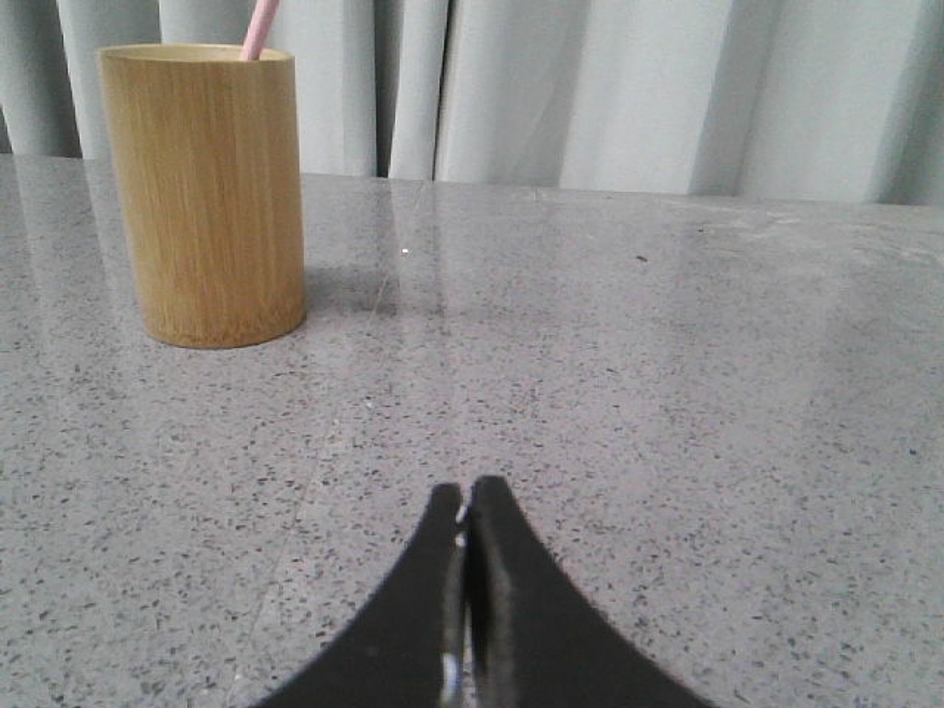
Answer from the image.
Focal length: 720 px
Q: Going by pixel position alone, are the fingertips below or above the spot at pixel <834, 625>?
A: In the picture, the fingertips are above the spot at pixel <834, 625>.
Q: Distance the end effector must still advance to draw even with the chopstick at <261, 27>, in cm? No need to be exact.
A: Around 22 cm to go.
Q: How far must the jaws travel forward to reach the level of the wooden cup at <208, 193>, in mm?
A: About 213 mm, forward only.
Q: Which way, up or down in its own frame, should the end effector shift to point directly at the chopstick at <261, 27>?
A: Go up.
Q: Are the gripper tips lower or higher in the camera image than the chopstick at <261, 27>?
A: The gripper tips are lower in the camera image.
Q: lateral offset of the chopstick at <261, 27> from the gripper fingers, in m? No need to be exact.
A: I'd say 0.09 m left.
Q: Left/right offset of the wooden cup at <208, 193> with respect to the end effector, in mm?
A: That's 114 mm left.
